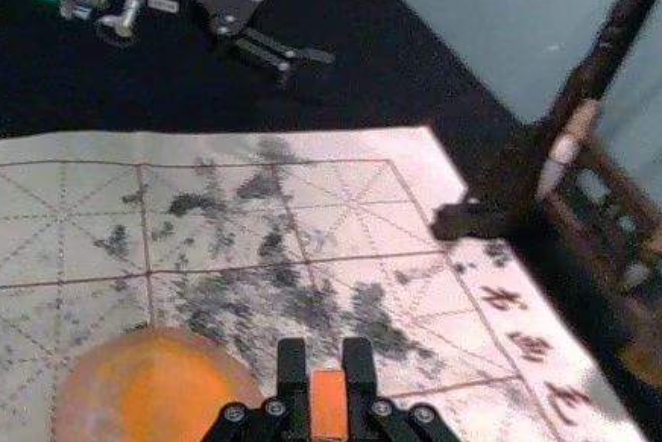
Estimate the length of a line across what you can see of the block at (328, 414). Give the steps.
True size ≈ 1.5 cm
Endpoints: (328, 369), (328, 441)
Size in pixels = 441 − 369 = 72 px
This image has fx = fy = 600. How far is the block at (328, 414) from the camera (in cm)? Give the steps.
Depth = focal length × true size / size in pixels = 600 × 1.5 / 72 = 12.5 cm
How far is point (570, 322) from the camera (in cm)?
37.7
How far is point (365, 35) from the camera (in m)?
0.659
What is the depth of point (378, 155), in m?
0.486
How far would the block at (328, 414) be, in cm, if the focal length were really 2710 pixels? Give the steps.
Depth = focal length × true size / size in pixels = 2710 × 1.5 / 72 = 56.5 cm
